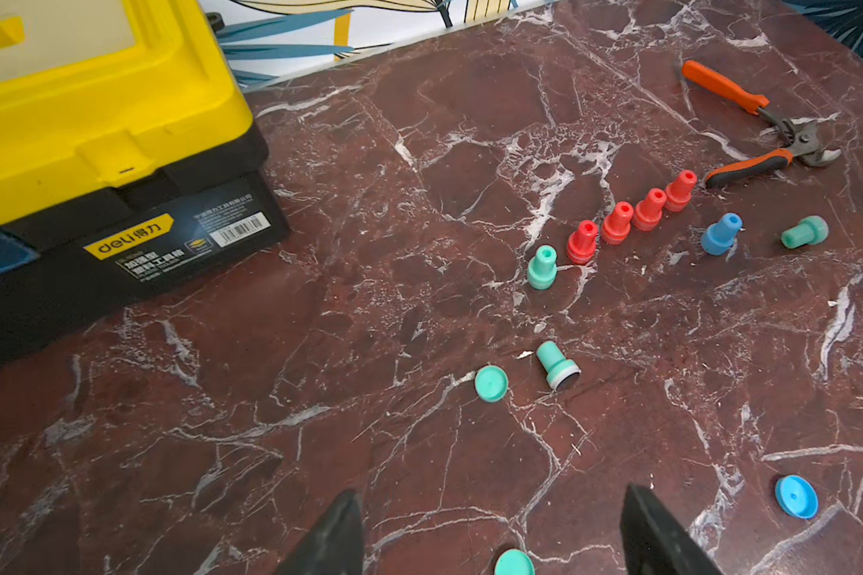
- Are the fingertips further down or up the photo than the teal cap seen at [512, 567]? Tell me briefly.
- In the photo, the fingertips appear further up.
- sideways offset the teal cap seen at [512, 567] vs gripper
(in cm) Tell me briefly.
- Just about 1.3 centimeters to the right.
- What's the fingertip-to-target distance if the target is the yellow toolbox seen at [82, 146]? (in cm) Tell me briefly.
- 29.6 centimeters from the fingertips.
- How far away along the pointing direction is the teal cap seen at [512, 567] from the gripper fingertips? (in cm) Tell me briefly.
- The teal cap seen at [512, 567]: 10.4 centimeters.
